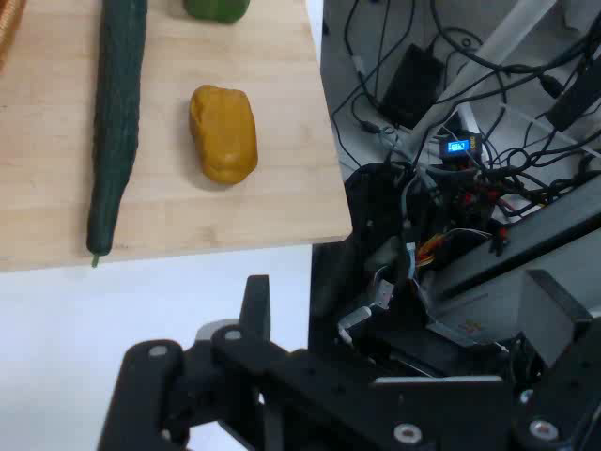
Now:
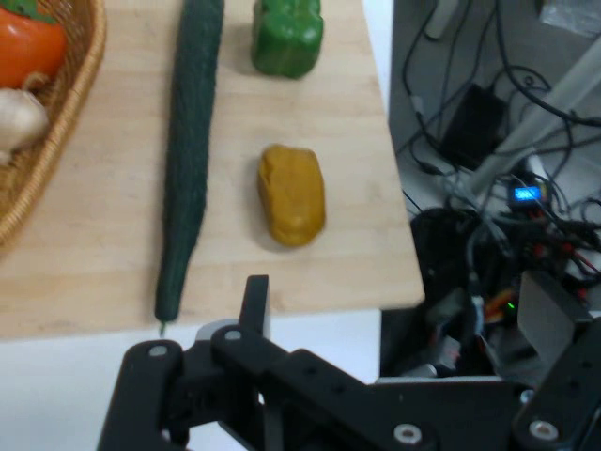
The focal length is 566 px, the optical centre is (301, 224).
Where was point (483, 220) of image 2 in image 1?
[417, 172]
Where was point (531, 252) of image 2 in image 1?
[460, 199]
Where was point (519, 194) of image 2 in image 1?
[452, 147]
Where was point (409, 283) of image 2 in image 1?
[339, 219]
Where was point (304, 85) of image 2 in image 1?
[236, 30]
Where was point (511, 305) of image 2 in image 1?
[441, 248]
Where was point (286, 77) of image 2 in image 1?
[218, 22]
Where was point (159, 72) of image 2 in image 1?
[87, 14]
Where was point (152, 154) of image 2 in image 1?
[82, 95]
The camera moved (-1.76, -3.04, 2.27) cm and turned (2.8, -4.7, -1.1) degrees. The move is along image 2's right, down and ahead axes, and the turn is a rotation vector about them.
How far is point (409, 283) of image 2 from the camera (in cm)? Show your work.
In image 1: (339, 219)
Lens distortion: small
Without the rotation = (339, 219) rotated by (-2.8, 4.7, 1.1) degrees = (386, 248)
Shift in y = 248 - 283 = -35 px
Pixels from centre = 248 - 224 = 24 px
Depth = (focal length * move down - pixels from centre * move ahead) / shift = (566 * (-3.04) - 24 * 2.27) / (-35) = (-1720.64 - 54.48) / (-35) = -1775.12 / (-35) = 50.7 cm
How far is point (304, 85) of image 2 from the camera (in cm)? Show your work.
In image 1: (236, 30)
Lens distortion: small
Without the rotation = (236, 30) rotated by (-2.8, 4.7, 1.1) degrees = (287, 61)
Shift in y = 61 - 85 = -24 px
Pixels from centre = 61 - 224 = -163 px
Depth = (focal length * move down - pixels from centre * move ahead) / shift = (566 * (-3.04) - (-163) * 2.27) / (-24) = (-1720.64 - (-370.01)) / (-24) = -1350.63 / (-24) = 56.3 cm
